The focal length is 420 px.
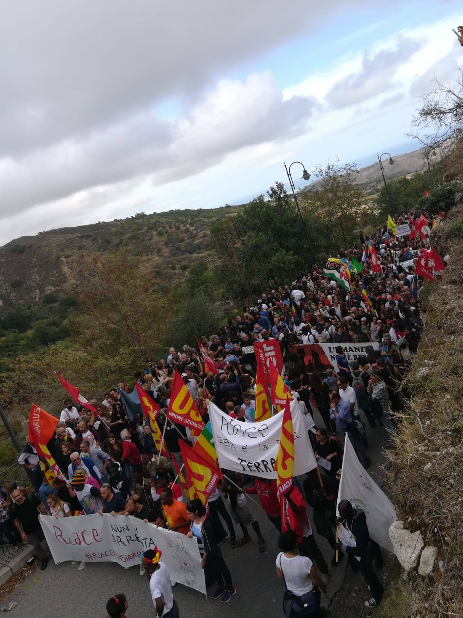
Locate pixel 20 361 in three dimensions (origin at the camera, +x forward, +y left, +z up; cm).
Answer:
(2022, 1008, -249)

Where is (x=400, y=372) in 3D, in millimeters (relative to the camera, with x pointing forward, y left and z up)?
(8281, -3298, -1233)

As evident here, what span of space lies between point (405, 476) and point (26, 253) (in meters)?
84.3

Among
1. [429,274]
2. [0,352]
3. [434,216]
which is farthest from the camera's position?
[0,352]

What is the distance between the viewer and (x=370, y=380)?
808 centimetres

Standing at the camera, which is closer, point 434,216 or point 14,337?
point 434,216

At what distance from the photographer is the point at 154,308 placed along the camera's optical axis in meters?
23.4

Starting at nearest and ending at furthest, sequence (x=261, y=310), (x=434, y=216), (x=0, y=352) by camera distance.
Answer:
(x=261, y=310), (x=434, y=216), (x=0, y=352)

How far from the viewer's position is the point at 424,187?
46.1 meters

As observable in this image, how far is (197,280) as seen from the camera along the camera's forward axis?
1330 inches

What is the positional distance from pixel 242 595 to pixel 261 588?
0.27 m

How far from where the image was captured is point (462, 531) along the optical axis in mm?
4223

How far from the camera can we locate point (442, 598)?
3957 millimetres

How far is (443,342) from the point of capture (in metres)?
8.10

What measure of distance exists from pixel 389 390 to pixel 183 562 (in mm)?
4608

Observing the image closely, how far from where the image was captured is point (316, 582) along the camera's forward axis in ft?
14.6

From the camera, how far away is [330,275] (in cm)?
1988

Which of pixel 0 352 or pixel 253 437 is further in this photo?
pixel 0 352

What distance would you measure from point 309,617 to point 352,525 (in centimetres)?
103

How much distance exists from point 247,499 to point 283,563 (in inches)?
148

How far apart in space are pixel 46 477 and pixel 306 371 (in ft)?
20.7

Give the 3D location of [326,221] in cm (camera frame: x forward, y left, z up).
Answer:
(3888, -876, 802)

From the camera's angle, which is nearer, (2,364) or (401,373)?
(401,373)
